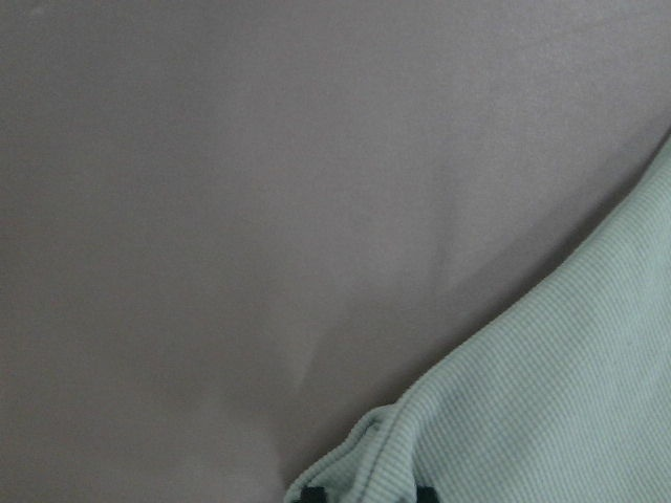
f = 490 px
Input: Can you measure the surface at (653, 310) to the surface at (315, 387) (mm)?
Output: 123 mm.
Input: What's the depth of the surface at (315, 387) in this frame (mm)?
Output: 166 mm.
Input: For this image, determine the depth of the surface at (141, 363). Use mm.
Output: 160 mm.
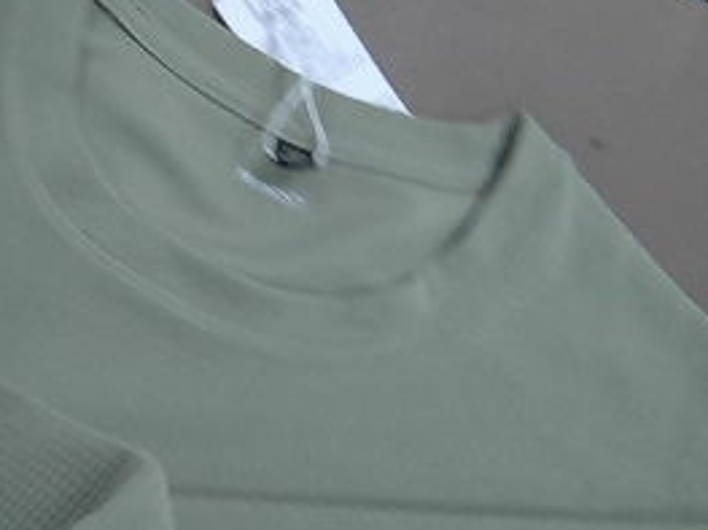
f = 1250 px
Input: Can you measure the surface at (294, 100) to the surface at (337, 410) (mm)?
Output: 110 mm.
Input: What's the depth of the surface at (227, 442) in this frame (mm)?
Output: 415 mm.
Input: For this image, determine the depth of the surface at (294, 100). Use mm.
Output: 446 mm.
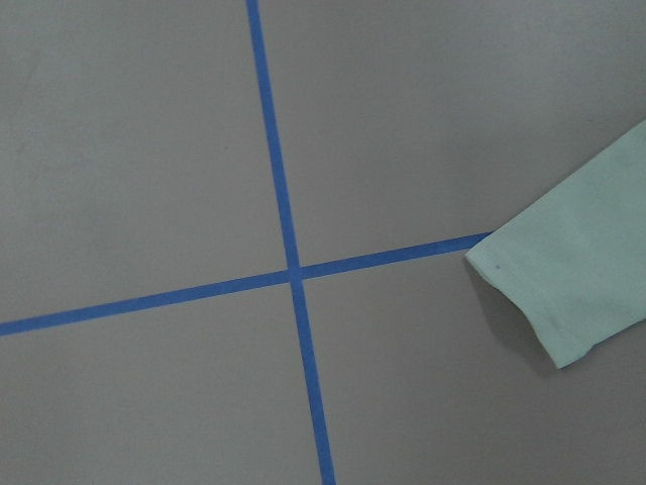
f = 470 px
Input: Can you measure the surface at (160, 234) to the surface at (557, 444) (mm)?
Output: 343 mm.
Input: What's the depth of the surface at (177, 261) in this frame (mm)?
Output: 376 mm.
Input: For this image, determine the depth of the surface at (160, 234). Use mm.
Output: 379 mm.
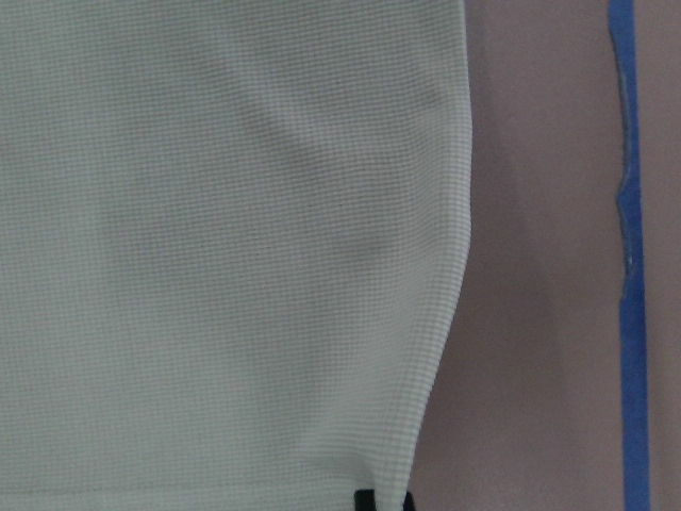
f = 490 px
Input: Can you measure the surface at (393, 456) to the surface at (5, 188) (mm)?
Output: 178 mm.
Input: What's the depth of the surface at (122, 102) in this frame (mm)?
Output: 192 mm.
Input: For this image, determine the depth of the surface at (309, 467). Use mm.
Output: 190 mm.
